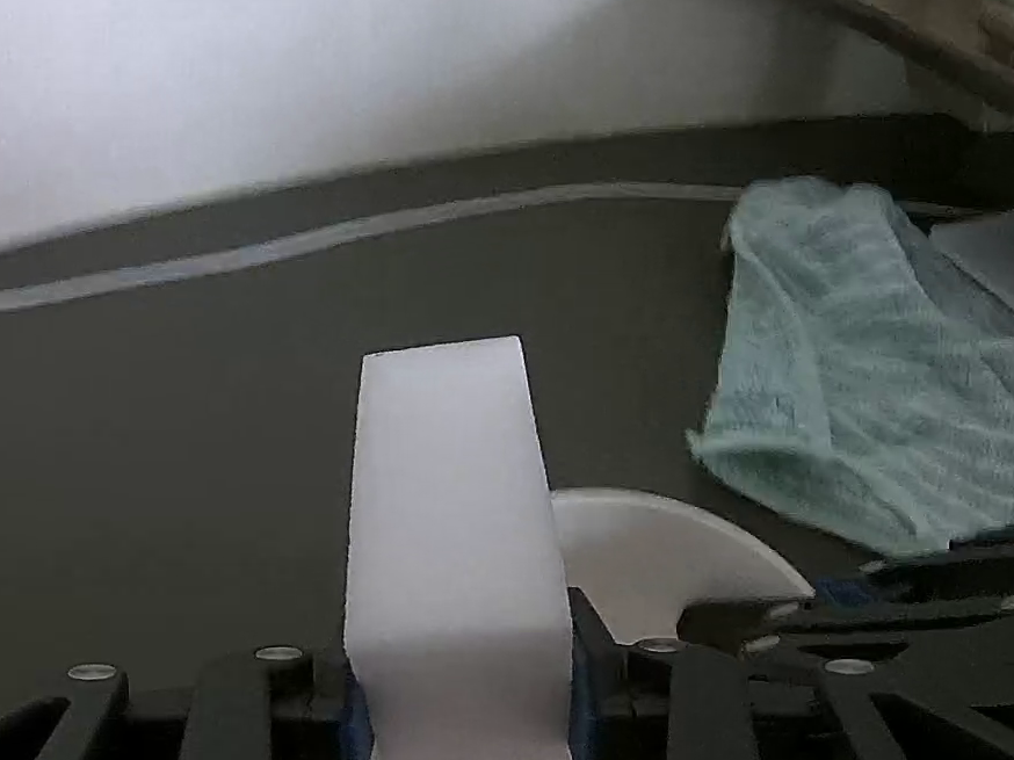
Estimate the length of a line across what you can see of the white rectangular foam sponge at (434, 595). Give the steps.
Actual span ≈ 2.7 cm
Opposite edges: (347, 599), (565, 591)
Span in pixels = sqrt((565 - 347)^2 + (599 - 591)^2) = 218 px
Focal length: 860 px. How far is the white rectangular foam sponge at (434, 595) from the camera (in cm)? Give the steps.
Depth = focal length * actual span / span in pixels = 860 * 2.7 / 218 = 10.7 cm
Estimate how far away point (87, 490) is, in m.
0.28
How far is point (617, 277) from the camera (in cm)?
39.4
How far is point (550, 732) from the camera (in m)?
0.11
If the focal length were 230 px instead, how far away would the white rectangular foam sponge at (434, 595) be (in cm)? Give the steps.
Depth = focal length * actual span / span in pixels = 230 * 2.7 / 218 = 2.8 cm
